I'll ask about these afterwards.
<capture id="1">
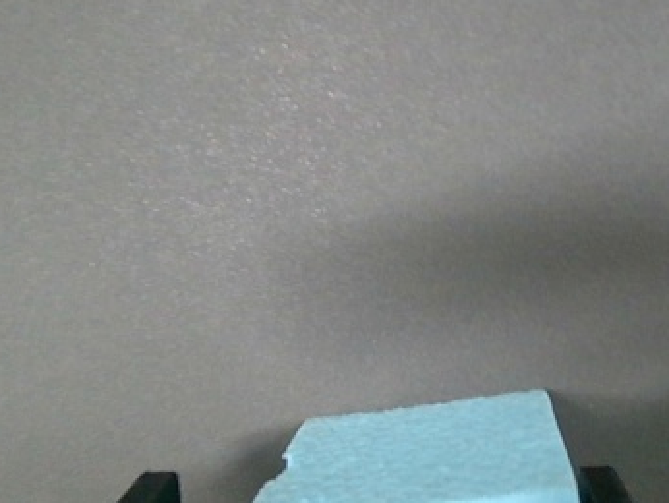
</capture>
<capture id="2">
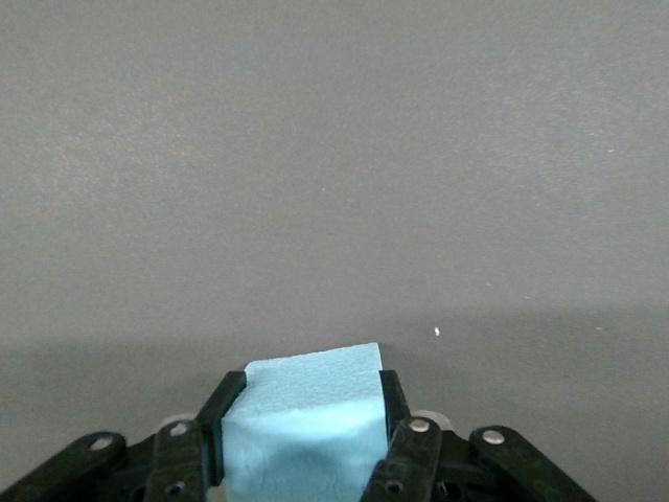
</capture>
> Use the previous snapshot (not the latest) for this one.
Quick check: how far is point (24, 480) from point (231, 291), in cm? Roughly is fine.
7
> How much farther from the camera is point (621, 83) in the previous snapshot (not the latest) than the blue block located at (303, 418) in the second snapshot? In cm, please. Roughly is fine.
3
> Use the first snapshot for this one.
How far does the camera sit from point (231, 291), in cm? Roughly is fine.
18
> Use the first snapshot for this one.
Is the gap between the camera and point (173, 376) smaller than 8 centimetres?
no
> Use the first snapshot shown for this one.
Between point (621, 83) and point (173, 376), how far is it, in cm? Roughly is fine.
12
